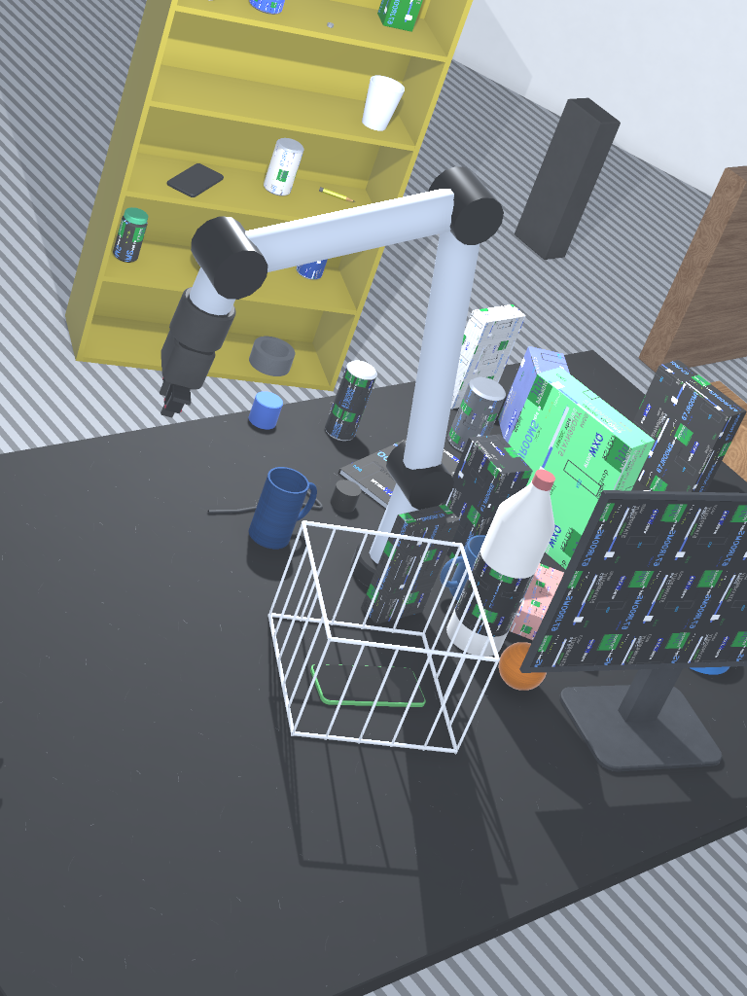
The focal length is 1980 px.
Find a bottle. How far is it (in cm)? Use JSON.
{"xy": [506, 565], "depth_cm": 287.7}
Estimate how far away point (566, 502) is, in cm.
319.5
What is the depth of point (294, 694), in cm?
272.3
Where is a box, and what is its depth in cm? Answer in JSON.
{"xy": [409, 563], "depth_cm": 290.5}
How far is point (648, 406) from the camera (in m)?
3.476
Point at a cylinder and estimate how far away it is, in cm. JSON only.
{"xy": [266, 409], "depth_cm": 326.4}
